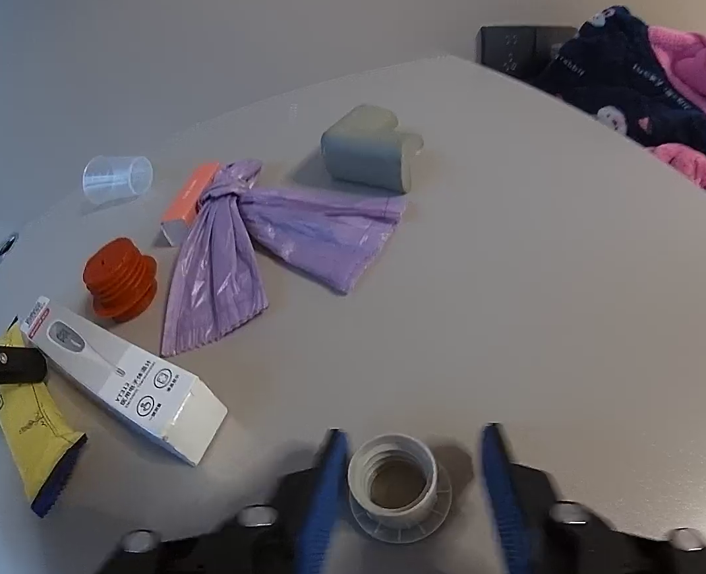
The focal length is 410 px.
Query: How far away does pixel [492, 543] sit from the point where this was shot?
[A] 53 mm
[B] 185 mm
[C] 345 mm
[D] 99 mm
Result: [D]
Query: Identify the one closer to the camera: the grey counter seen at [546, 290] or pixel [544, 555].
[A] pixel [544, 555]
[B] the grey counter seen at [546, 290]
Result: [A]
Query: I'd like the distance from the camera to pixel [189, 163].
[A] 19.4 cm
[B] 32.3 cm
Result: [B]
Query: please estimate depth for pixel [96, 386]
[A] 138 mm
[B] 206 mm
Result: [A]
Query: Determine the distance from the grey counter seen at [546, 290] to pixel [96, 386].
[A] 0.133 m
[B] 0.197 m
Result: [B]
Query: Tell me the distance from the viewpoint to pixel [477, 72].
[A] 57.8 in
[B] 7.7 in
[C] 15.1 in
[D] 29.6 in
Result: [C]
